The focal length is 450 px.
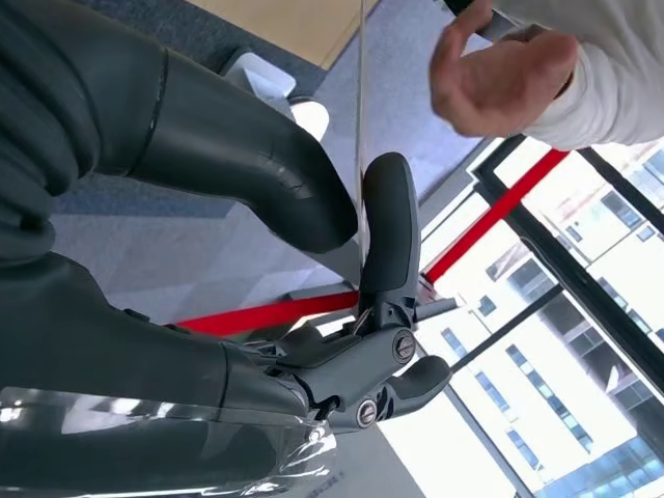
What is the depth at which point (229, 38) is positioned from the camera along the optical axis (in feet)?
4.694

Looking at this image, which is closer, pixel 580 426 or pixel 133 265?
pixel 133 265

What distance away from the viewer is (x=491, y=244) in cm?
391.5

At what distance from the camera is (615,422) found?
10.330ft

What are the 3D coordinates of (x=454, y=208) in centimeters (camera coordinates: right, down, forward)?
(111.2, -36.8, 395.2)

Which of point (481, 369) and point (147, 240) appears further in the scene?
point (481, 369)

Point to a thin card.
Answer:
(361,125)

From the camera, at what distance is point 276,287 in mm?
3347

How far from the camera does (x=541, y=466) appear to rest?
3.442 m

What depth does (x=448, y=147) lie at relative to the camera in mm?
3226

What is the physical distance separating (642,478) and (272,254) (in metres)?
3.090

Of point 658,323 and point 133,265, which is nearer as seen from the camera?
point 133,265

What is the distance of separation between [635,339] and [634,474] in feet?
3.299

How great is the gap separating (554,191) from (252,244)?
2.533 metres

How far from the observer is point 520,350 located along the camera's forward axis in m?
3.658

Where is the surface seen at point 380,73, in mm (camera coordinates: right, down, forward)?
(225, -804, 2038)

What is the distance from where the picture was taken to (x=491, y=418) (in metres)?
3.715

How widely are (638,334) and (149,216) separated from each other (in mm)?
3245
